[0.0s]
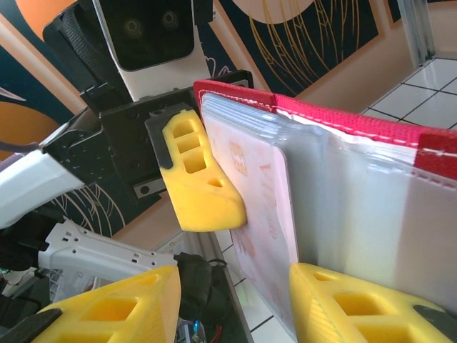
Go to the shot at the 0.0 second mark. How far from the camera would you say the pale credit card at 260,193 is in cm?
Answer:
Close to 9 cm.
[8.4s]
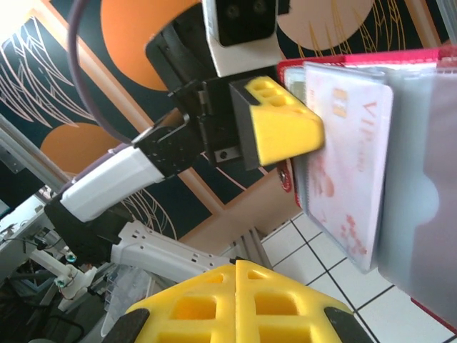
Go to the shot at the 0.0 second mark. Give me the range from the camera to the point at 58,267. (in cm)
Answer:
I'd estimate 41 cm.
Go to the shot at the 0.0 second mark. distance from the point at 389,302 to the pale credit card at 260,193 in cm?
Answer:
roughly 4 cm
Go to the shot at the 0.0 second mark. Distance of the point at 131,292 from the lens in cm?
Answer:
That's 7 cm.
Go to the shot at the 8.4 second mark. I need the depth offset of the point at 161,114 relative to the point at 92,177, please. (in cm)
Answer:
Roughly 31 cm.
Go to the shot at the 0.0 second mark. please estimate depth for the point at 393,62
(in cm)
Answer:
Roughly 76 cm from the viewpoint.
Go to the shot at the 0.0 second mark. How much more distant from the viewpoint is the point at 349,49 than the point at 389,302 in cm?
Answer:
65 cm farther.
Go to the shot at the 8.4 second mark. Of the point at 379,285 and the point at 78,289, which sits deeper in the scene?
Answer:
The more distant is the point at 78,289.
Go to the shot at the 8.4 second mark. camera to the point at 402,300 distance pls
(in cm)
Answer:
The point at 402,300 sits about 42 cm away.
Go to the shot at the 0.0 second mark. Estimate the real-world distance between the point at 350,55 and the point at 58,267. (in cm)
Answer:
Just about 78 cm.
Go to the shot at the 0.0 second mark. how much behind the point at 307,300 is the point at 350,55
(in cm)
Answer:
64 cm behind.
